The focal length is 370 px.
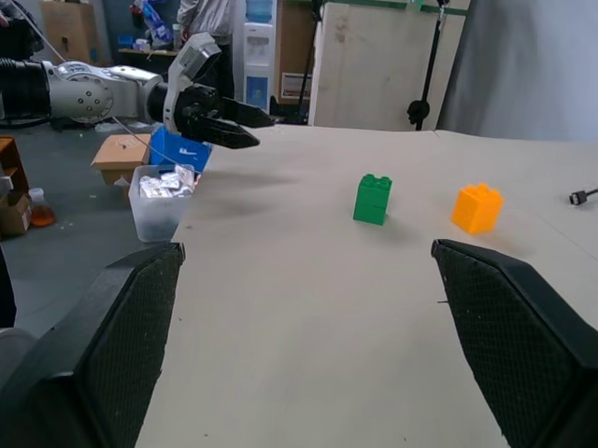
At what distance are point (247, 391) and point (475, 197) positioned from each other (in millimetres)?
286

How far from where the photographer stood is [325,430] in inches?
7.25

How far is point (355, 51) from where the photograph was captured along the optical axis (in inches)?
42.83

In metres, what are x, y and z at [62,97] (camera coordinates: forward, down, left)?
(0.375, -0.125, 0.232)

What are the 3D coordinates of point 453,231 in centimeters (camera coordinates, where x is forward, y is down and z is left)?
(37.2, 1.1, -16.4)

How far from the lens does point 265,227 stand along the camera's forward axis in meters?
0.358

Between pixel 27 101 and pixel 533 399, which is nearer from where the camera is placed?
pixel 533 399

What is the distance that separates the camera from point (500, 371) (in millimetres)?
73

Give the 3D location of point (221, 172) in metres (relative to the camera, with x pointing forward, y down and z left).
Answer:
(0.473, -0.062, 0.088)

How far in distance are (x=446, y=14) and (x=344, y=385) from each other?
1.169 metres

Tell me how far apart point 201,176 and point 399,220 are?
9.38 inches

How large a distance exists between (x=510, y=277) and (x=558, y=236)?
1.264ft

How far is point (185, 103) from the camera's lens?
40.6 centimetres

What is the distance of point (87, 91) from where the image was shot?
38.4 centimetres

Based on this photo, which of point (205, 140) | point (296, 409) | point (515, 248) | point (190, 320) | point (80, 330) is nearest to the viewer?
point (80, 330)

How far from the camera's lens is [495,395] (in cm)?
7.4

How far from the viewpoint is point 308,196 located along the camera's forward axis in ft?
1.395

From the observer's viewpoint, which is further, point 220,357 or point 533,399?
point 220,357

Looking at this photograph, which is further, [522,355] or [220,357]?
[220,357]

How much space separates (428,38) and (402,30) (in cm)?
8.5

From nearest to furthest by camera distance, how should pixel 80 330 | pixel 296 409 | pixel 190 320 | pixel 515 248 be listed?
pixel 80 330, pixel 296 409, pixel 190 320, pixel 515 248

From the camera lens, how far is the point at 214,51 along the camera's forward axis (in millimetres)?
390

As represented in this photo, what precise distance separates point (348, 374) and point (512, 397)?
15.6 cm
